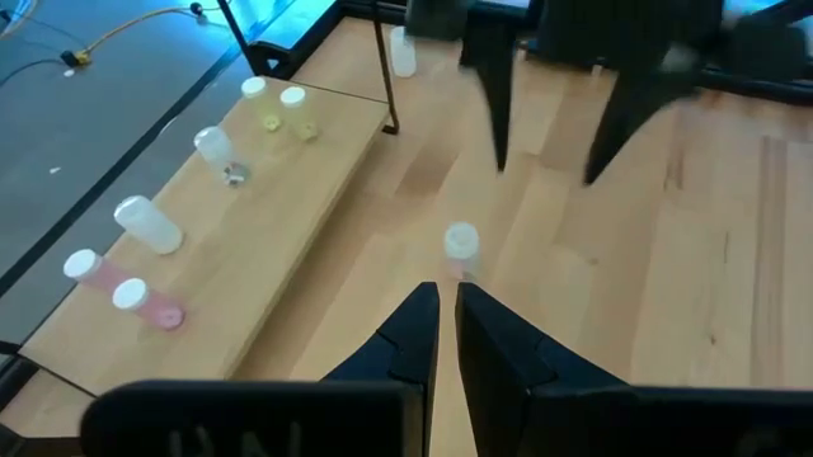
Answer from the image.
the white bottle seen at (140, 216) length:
0.066 meters
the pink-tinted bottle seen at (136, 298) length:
0.063 meters
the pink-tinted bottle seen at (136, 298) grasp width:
0.025 meters
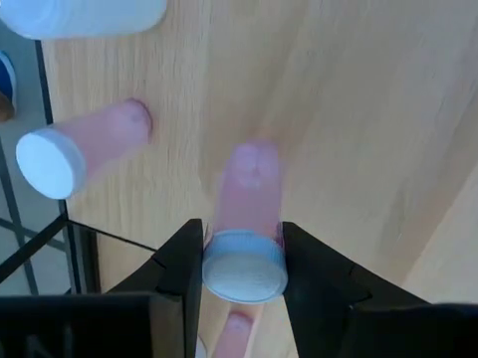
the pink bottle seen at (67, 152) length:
0.063 meters
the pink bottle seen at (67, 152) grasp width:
0.025 meters
